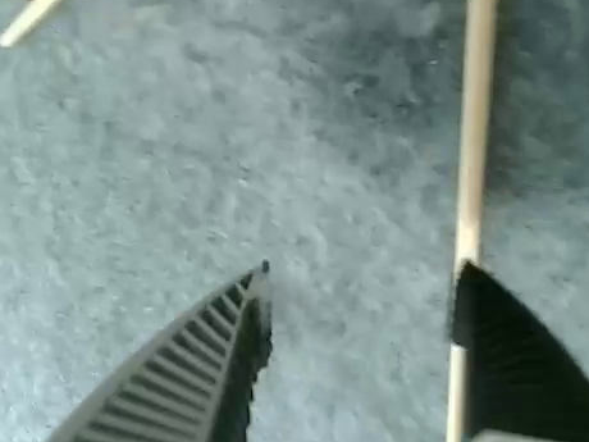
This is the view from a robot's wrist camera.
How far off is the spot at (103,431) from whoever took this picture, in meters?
0.084 m
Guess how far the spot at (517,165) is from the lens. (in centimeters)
14.1 cm
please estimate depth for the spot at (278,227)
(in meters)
0.190 m
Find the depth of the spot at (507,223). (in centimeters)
14.7 cm
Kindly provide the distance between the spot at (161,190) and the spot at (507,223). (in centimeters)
12.5 cm
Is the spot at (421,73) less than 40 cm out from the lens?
yes
